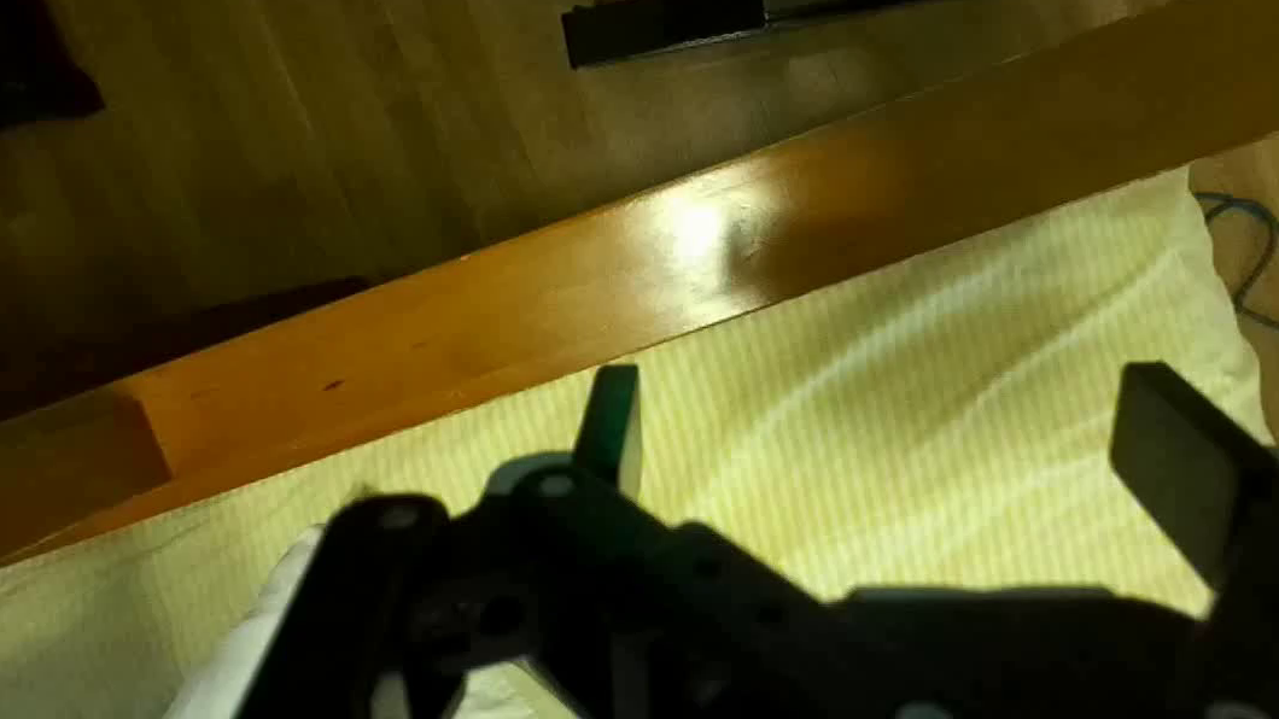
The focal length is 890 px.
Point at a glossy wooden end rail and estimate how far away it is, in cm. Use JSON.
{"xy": [544, 297], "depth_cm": 39.3}
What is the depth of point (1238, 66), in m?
0.35
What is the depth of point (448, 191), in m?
1.25
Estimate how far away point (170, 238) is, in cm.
128.8
